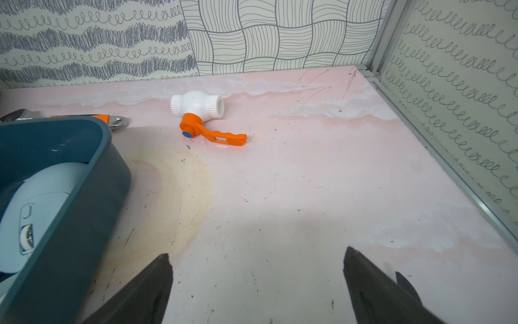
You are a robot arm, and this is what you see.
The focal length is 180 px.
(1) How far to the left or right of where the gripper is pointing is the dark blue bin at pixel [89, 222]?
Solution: left by 5.2 in
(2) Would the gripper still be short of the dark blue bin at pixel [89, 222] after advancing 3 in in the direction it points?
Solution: no
